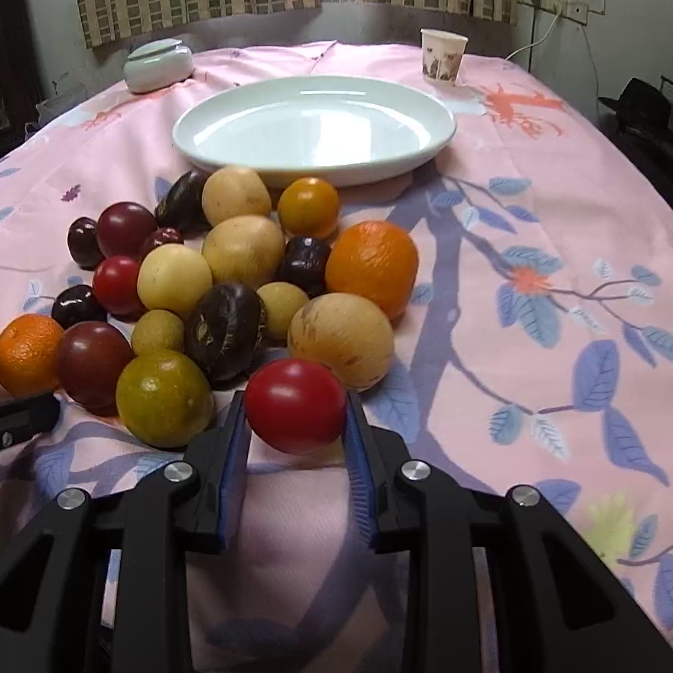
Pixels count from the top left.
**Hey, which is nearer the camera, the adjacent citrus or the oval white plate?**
The adjacent citrus and the oval white plate differ in depth, and the closer of them is the adjacent citrus.

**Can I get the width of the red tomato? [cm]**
Edge to edge, the red tomato spans 3.0 centimetres.

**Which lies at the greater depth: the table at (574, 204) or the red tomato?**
Comparing the red tomato and the table, the more distant object is the table.

